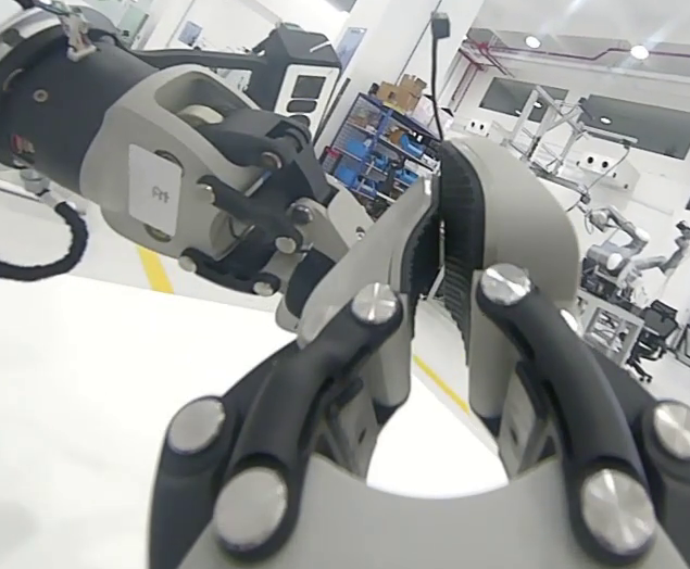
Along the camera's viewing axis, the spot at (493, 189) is 0.09 m out.
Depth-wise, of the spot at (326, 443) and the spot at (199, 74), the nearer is the spot at (326, 443).
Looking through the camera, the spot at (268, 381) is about 0.08 m away.
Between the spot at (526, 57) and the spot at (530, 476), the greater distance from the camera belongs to the spot at (526, 57).
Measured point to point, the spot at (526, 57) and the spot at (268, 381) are 7.94 m apart.
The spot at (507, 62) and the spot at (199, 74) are 7.85 m apart.
